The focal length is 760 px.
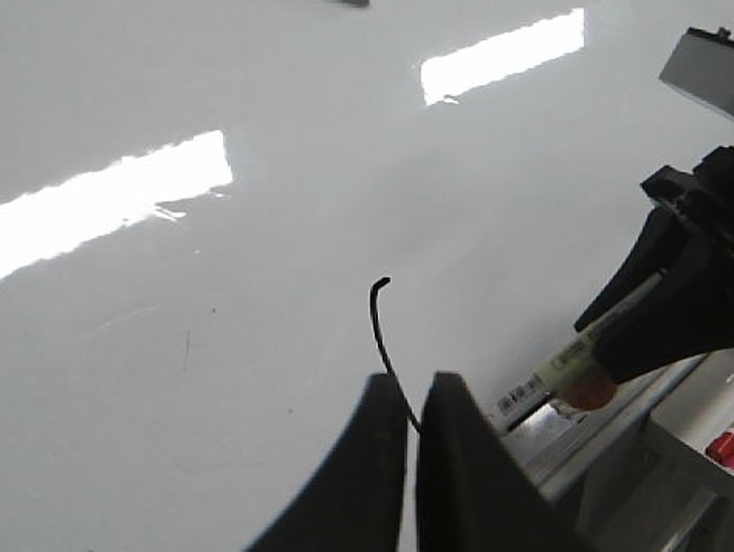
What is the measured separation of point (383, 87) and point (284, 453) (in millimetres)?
220

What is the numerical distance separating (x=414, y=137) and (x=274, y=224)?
4.47 inches

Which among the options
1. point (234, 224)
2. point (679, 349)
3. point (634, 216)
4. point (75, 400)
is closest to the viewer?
point (75, 400)

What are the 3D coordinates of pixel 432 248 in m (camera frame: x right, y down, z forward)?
(0.036, -0.015, 0.411)

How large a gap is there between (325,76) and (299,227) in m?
0.100

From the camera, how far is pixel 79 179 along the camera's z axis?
0.334m

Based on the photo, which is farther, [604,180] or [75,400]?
[604,180]

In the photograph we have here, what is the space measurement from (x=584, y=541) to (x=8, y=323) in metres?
0.273

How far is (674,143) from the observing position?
0.565m

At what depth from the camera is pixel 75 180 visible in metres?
0.333

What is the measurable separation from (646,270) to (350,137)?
17.0 centimetres

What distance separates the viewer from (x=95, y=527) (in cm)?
28.8

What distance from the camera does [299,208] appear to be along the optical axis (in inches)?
14.96

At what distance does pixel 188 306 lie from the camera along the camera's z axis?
1.093ft

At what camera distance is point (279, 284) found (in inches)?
14.10

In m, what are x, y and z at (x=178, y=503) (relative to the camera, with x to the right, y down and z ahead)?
(-0.070, 0.084, 0.303)

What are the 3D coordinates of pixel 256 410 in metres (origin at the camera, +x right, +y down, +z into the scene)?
(-0.046, 0.055, 0.329)

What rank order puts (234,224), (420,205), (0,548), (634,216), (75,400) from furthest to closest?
(634,216), (420,205), (234,224), (75,400), (0,548)

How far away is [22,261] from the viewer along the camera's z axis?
310 millimetres

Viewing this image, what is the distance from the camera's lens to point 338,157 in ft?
1.328

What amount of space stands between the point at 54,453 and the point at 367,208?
0.606ft

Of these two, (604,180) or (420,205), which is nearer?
(420,205)

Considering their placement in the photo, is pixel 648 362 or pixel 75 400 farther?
pixel 648 362
